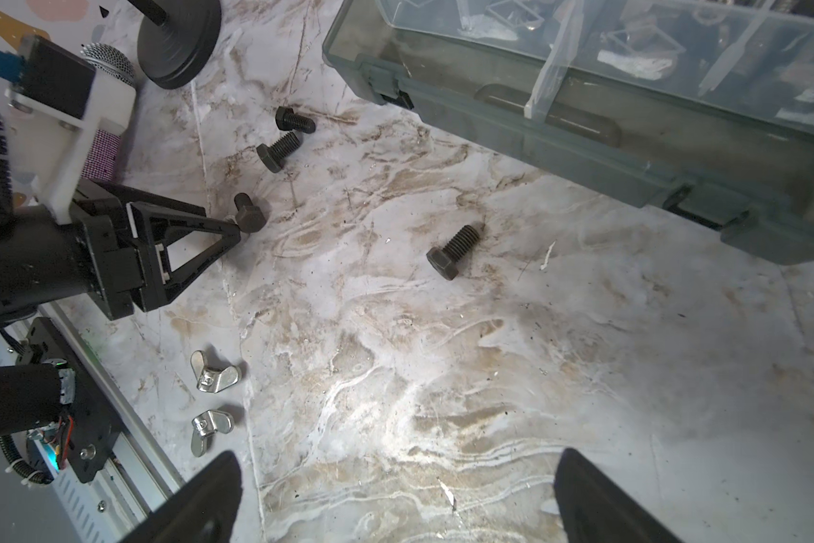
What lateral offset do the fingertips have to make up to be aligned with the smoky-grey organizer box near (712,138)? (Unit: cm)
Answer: Best guess: 17.2 cm right.
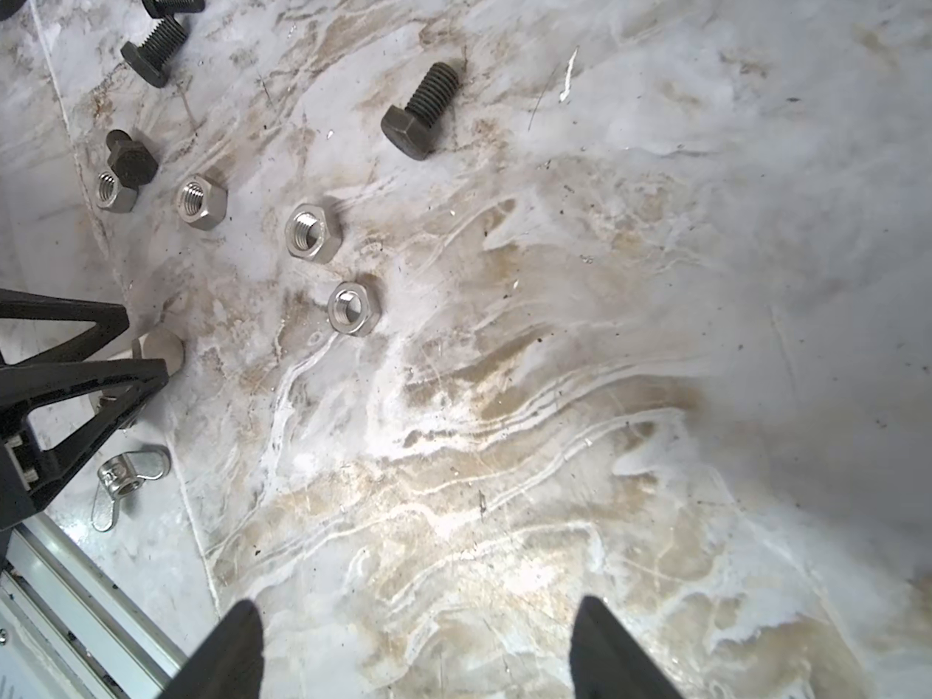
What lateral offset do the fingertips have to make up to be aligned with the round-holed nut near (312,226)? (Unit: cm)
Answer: Best guess: 5.3 cm left.
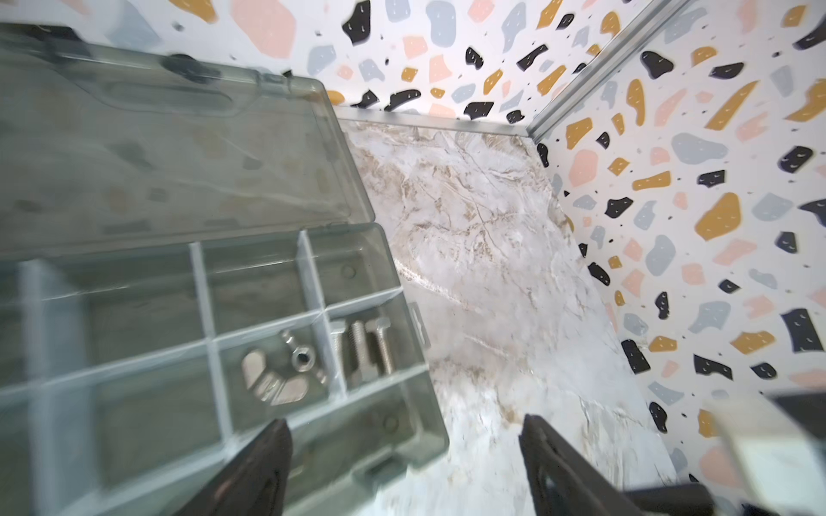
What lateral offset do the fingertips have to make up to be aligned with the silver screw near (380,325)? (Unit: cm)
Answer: Best guess: 2.5 cm left.
